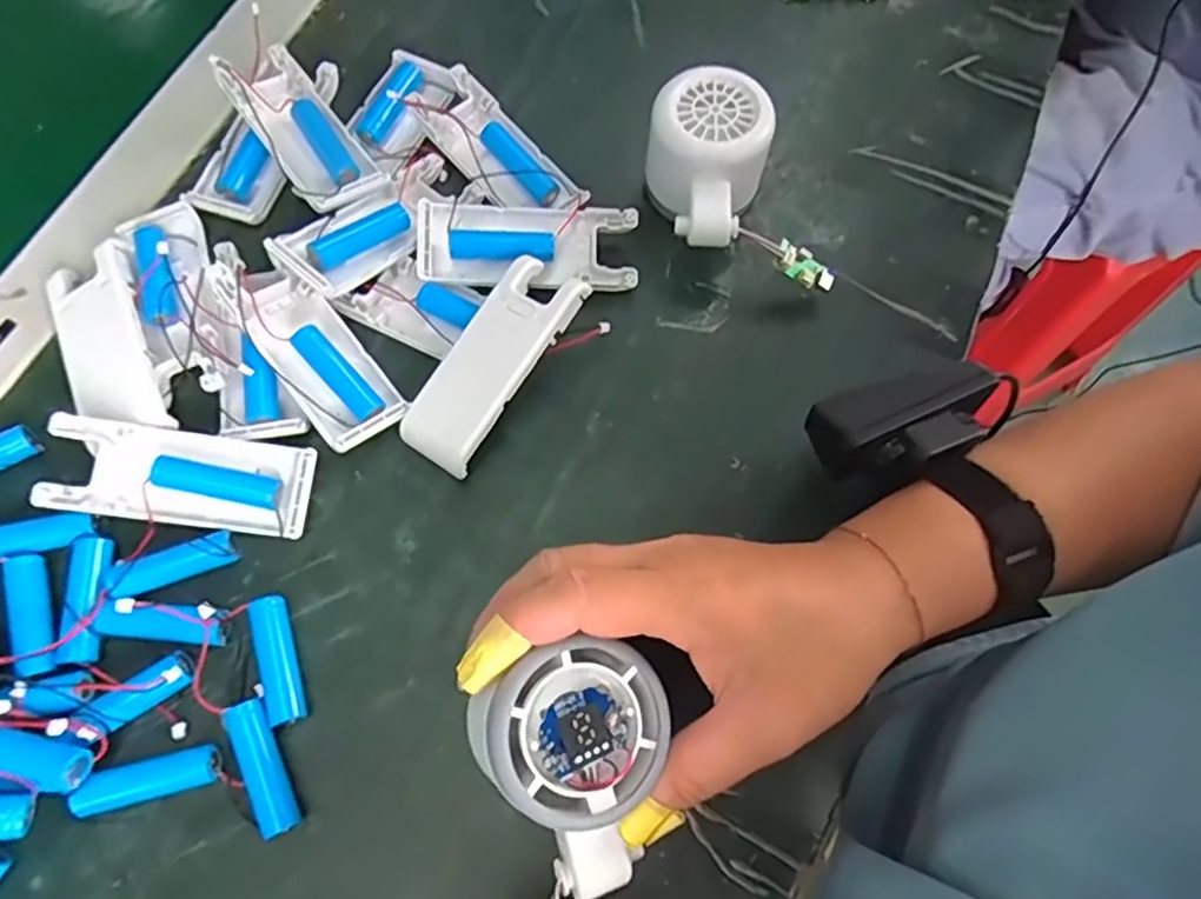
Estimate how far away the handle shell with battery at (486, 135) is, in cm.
37.9
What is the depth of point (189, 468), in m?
0.296
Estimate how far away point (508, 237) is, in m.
0.343
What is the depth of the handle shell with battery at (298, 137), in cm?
36.5
